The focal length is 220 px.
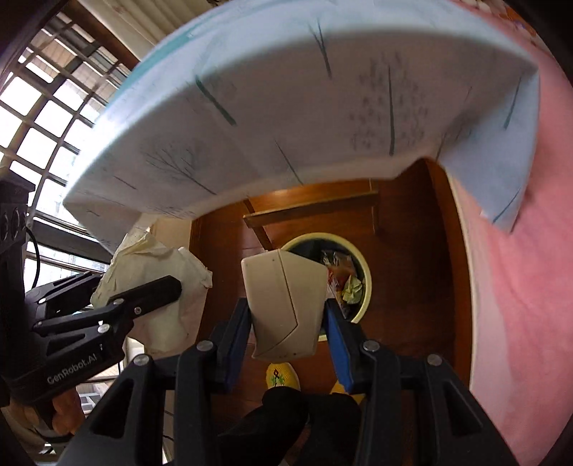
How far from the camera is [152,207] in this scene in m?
0.286

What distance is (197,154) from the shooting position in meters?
0.194

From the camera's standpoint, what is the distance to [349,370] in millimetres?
68

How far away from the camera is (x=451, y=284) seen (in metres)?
0.556

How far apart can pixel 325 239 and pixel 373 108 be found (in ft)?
1.199

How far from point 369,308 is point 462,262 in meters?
0.333

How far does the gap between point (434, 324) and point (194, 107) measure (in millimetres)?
769

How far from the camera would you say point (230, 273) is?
83.8 centimetres

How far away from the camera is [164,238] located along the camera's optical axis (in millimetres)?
713

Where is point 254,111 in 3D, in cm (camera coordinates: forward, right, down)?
(15.2, -2.7, -10.9)

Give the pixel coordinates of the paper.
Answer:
(161,272)

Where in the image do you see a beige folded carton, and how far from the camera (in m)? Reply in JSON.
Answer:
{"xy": [283, 304], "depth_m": 0.107}

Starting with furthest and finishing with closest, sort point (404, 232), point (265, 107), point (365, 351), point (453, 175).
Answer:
point (404, 232), point (453, 175), point (265, 107), point (365, 351)

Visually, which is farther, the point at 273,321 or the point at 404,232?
the point at 404,232

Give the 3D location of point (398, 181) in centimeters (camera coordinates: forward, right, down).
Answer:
(69.1, 40.0, -23.4)

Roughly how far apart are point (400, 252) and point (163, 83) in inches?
28.32

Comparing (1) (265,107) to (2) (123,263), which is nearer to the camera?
(2) (123,263)

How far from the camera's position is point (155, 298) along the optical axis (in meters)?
0.117

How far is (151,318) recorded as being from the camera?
0.125 meters
